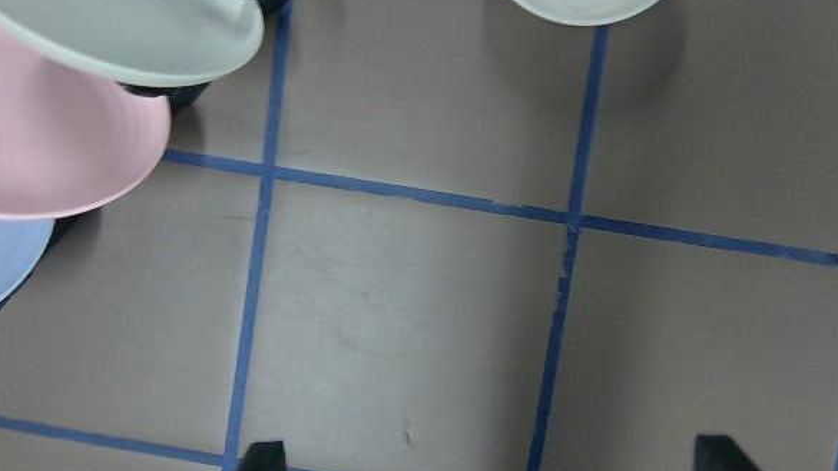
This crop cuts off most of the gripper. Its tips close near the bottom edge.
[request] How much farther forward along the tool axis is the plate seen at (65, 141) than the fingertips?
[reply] The approach-axis offset between the TCP and the plate seen at (65, 141) is 30.6 centimeters.
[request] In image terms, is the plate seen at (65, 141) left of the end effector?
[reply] Yes
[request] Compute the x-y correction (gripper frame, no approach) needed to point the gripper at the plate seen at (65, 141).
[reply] To center the plate seen at (65, 141) on the tool axis, the gripper moves 26.9 centimeters to the left and 7.4 centimeters up.
